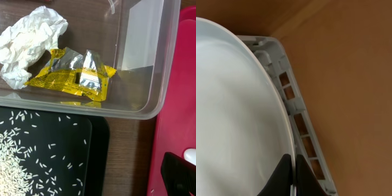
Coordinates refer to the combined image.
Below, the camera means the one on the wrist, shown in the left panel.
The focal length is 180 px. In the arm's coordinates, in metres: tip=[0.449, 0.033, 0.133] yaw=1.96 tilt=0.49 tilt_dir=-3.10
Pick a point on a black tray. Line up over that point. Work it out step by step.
Black tray: pixel (83, 141)
Going straight down, the gripper lands at: (57, 125)
Gap right in the picture ≈ 0.035 m
Gap up in the picture ≈ -0.024 m
Picture right, in the arm's axes = (cos(yaw), sin(yaw)) = (cos(1.96), sin(1.96)) = (-0.379, 0.925)
Picture up, in the arm's axes = (-sin(yaw), cos(yaw)) = (-0.925, -0.379)
Move = gap right · picture right + gap up · picture up = 0.035 · (-0.379, 0.925) + (-0.024) · (-0.925, -0.379) = (0.009, 0.041) m
New position = tip + move = (0.449, 0.033) + (0.009, 0.041) = (0.458, 0.074) m
Length of the move = √(0.009² + 0.041²) = 0.042 m
Lined up before moving (within 0.02 m)? 0.042 ≥ 0.02, so no
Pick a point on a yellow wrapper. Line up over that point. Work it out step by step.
Yellow wrapper: pixel (72, 76)
Going straight down, the gripper lands at: (57, 125)
Gap right in the picture ≈ 0.012 m
Gap up in the picture ≈ 0.059 m
Picture right, in the arm's axes = (cos(yaw), sin(yaw)) = (cos(1.96), sin(1.96)) = (-0.379, 0.925)
Picture up, in the arm's axes = (-sin(yaw), cos(yaw)) = (-0.925, -0.379)
Move = gap right · picture right + gap up · picture up = 0.012 · (-0.379, 0.925) + 0.059 · (-0.925, -0.379) = (-0.059, -0.011) m
New position = tip + move = (0.449, 0.033) + (-0.059, -0.011) = (0.390, 0.022) m
Length of the move = √((-0.059)² + (-0.011)²) = 0.060 m
Lined up before moving (within 0.02 m)? 0.060 ≥ 0.02, so no
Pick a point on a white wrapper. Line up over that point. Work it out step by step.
White wrapper: pixel (26, 43)
Going straight down, the gripper lands at: (57, 125)
Gap right in the picture ≈ -0.037 m
Gap up in the picture ≈ 0.093 m
Picture right, in the arm's axes = (cos(yaw), sin(yaw)) = (cos(1.96), sin(1.96)) = (-0.379, 0.925)
Picture up, in the arm's axes = (-sin(yaw), cos(yaw)) = (-0.925, -0.379)
Move = gap right · picture right + gap up · picture up = -0.037 · (-0.379, 0.925) + 0.093 · (-0.925, -0.379) = (-0.072, -0.069) m
New position = tip + move = (0.449, 0.033) + (-0.072, -0.069) = (0.377, -0.036) m
Length of the move = √((-0.072)² + (-0.069)²) = 0.100 m
Lined up before moving (within 0.02 m)? 0.100 ≥ 0.02, so no
